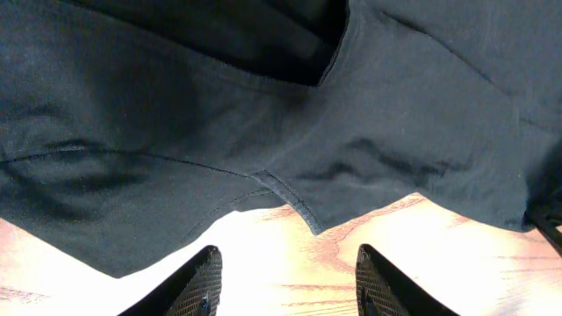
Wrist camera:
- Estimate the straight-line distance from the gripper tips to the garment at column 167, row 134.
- 0.087 m
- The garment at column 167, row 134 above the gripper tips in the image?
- yes
